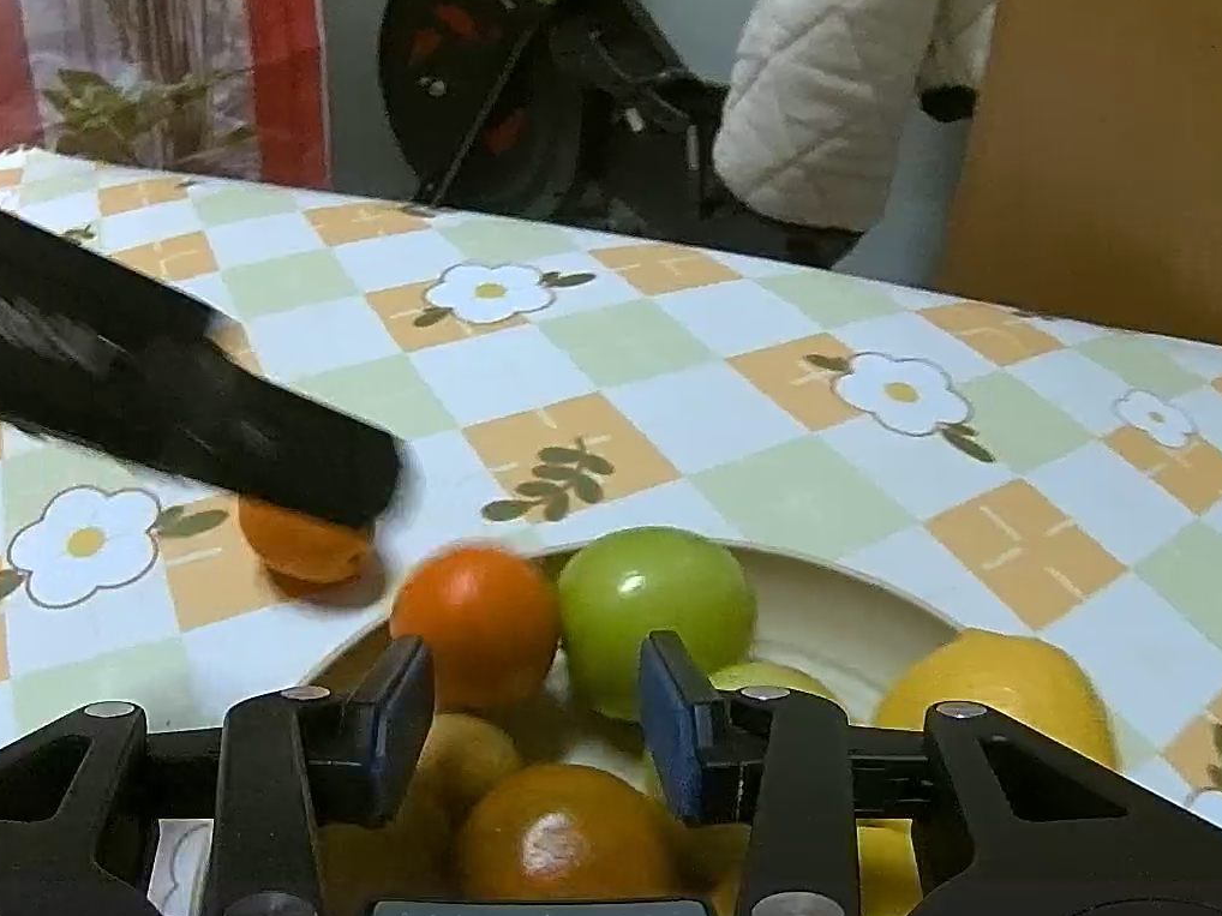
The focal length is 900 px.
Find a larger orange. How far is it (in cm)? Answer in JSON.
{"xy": [480, 609], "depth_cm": 17.8}
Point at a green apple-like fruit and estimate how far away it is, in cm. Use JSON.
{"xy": [627, 587], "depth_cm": 19.4}
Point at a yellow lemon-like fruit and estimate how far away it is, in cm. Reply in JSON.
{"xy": [1028, 680], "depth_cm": 15.5}
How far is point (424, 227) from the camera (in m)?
0.449
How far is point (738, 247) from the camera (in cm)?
104.9
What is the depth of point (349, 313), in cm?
37.7
